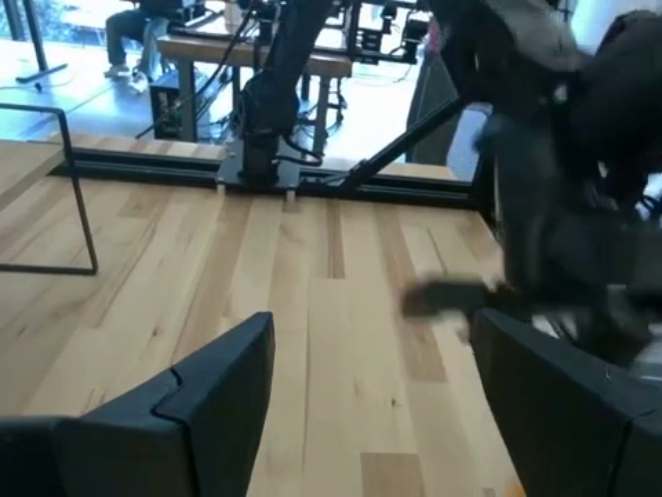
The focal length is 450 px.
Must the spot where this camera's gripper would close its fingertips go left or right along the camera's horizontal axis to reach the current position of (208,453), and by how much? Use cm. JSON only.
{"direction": "left", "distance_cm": 2.8}

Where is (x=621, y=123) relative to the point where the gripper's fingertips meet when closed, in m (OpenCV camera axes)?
(0.138, -0.084, 0.117)

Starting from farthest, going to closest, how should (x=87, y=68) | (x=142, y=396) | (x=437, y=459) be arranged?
(x=87, y=68) > (x=437, y=459) > (x=142, y=396)

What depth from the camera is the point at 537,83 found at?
25.3cm

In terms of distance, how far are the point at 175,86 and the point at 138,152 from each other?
190.4cm

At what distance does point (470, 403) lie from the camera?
395mm

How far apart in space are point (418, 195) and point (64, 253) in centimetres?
50.6

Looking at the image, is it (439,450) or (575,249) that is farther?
(439,450)

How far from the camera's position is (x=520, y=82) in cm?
25.9

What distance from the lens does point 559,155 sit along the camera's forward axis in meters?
0.252

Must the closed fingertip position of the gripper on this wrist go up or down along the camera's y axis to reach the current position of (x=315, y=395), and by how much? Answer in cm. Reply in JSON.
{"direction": "down", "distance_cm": 10.7}

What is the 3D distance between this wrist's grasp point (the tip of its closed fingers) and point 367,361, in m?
0.330

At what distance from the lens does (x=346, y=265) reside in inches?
22.17

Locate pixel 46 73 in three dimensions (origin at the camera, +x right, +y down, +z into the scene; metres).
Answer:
(-2.399, -1.468, 3.748)

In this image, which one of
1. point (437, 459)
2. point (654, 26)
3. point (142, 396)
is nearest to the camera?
point (142, 396)

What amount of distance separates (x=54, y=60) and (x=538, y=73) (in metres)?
4.653

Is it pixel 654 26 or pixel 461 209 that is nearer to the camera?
pixel 654 26

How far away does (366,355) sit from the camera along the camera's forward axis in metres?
0.434

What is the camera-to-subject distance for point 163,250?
21.49 inches

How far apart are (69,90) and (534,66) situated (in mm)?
4241

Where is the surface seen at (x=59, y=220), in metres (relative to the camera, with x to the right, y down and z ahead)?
(-0.350, -0.036, 0.575)

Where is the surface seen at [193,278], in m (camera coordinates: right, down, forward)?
(-0.156, 0.034, 0.507)

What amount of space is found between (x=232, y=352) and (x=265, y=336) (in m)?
0.012

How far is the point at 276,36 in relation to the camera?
0.556 metres

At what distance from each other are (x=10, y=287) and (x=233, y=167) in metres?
0.357

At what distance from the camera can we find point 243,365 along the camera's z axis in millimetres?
79

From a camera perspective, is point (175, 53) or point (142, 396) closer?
point (142, 396)
